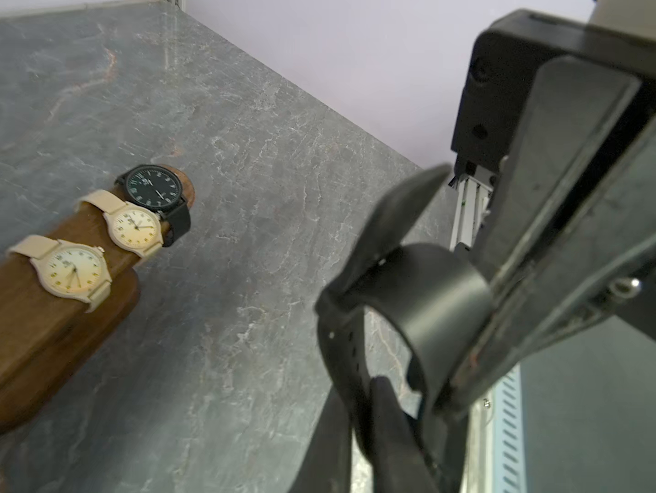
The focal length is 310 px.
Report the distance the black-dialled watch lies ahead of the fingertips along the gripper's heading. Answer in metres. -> 0.173 m
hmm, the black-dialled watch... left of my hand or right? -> left
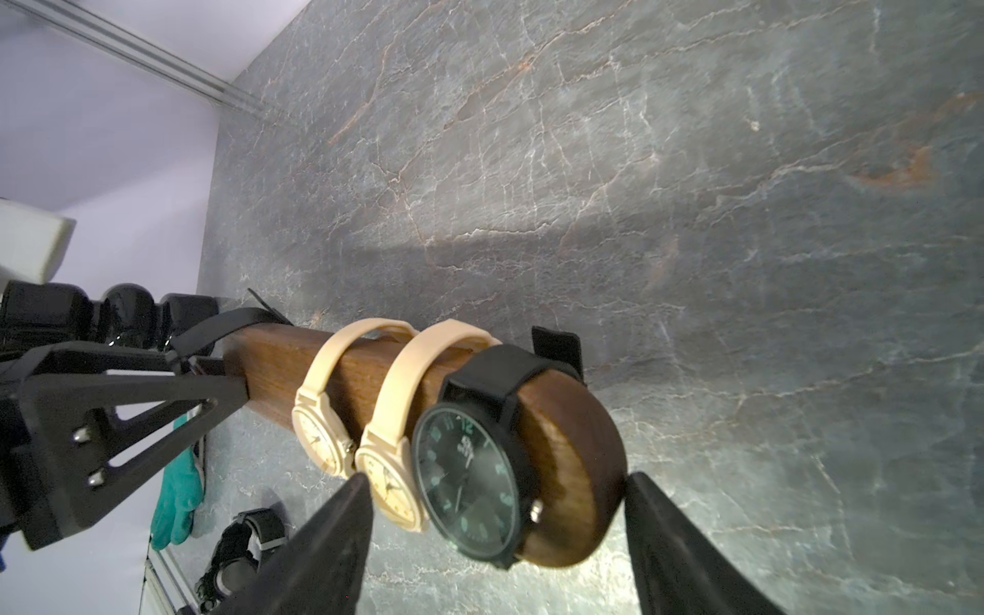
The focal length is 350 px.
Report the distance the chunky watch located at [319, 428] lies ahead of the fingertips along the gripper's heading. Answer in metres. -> 0.035 m
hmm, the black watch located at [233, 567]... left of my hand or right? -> left
